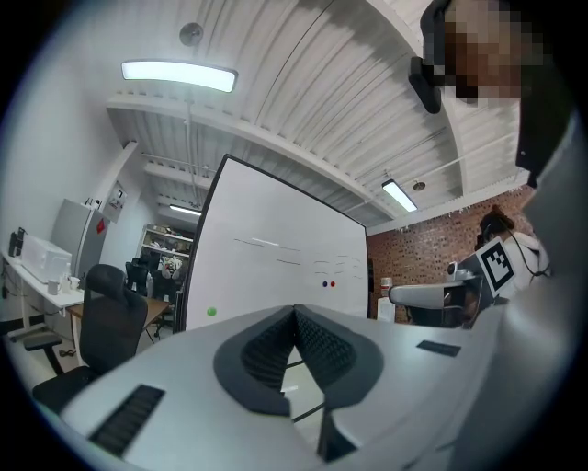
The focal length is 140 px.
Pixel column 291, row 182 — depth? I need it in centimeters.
The camera is 279.0 centimeters from pixel column 291, row 182.
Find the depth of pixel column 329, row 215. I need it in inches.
I'd say 37.1 inches.
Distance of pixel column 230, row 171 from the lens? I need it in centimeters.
Pixel column 230, row 171 sits about 56.9 centimeters away.
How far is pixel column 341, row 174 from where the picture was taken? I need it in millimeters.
Roughly 2250 millimeters.
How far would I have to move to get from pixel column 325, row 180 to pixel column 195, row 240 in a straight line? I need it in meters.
The distance is about 2.666 meters.
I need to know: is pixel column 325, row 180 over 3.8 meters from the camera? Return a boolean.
false
